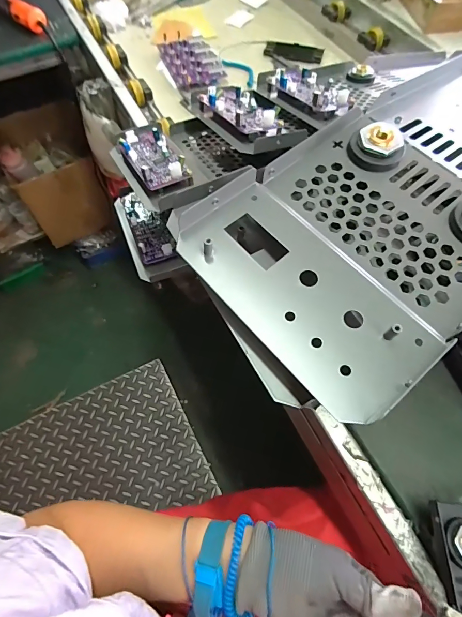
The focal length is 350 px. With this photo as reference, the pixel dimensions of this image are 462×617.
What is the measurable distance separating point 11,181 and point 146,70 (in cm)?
55.2

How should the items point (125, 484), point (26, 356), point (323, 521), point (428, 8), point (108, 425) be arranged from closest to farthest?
point (125, 484)
point (323, 521)
point (428, 8)
point (108, 425)
point (26, 356)

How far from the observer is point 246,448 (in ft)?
3.29

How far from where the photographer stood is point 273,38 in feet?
2.90

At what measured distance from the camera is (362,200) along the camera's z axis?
23.9cm

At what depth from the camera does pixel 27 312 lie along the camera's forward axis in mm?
1288

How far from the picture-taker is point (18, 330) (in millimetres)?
1263

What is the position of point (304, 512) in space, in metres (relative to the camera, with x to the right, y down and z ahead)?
(0.096, 0.269, 0.467)

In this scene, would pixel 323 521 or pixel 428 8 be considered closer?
pixel 323 521

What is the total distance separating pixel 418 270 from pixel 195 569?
280 millimetres

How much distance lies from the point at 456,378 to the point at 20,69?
102.8 cm

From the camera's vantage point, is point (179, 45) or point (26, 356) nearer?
point (179, 45)

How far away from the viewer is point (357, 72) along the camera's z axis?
1.613 feet

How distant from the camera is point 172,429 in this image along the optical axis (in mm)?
1091

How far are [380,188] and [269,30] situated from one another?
908 millimetres

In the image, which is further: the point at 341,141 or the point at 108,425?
the point at 108,425

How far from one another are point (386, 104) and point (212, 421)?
96.3cm

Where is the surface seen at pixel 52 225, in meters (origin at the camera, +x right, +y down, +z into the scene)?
(-0.617, -0.287, 1.216)

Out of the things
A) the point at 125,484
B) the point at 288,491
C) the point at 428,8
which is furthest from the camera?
the point at 428,8

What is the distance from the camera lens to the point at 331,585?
0.845 ft

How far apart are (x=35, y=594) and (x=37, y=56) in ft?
3.27

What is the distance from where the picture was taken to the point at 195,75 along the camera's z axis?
779mm

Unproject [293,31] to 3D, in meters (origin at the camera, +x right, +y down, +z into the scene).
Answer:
(0.157, -0.700, 0.897)
